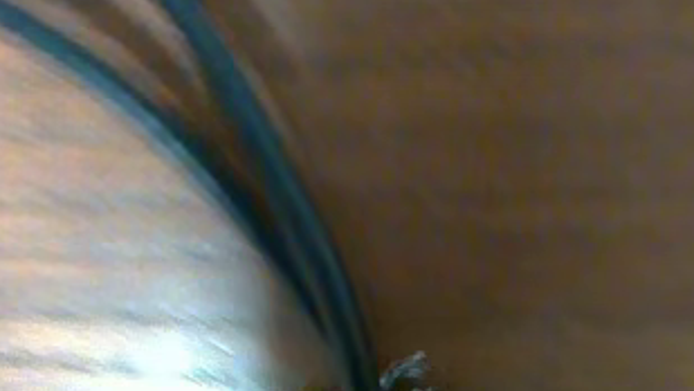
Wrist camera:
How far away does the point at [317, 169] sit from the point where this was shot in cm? 9.4 cm
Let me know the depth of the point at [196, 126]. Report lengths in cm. 9.5 cm
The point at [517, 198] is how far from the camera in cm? 9.1 cm
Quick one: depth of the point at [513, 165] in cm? 9.0 cm
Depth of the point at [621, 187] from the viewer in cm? 8.9 cm
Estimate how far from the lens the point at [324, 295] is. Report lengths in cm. 9.5 cm
